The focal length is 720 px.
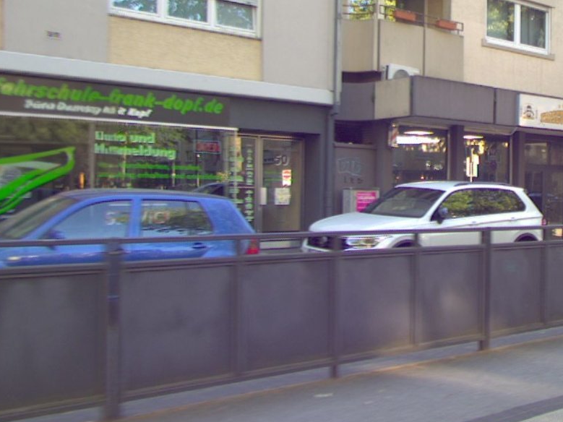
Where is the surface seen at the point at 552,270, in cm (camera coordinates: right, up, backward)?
(233, -50, -591)

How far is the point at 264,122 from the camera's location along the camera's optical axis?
1470cm

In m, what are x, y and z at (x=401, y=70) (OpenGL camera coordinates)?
(2.61, 2.95, -15.37)

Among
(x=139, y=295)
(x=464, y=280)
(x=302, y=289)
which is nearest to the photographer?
(x=139, y=295)

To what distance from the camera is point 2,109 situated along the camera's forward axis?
12396 millimetres

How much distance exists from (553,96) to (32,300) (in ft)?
47.8

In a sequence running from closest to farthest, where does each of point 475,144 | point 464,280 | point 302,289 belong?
1. point 302,289
2. point 464,280
3. point 475,144

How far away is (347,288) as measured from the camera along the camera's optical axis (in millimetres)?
4817

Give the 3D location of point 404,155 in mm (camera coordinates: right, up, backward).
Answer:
(4029, 1735, -23173)

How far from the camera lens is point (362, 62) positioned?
15647 millimetres

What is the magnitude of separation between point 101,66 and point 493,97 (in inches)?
314

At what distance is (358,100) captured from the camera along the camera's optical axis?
51.4 feet

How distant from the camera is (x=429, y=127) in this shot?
59.1 feet

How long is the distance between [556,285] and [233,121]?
933cm

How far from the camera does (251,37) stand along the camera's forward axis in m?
14.4

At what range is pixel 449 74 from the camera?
16.5m

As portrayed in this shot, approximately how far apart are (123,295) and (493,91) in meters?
12.8

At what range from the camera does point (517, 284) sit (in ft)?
18.6

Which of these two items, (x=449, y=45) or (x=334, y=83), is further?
(x=449, y=45)

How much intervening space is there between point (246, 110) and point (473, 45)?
6.34 m

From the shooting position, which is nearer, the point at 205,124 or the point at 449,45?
the point at 205,124

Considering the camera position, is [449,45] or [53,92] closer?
[53,92]

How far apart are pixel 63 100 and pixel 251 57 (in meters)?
3.58
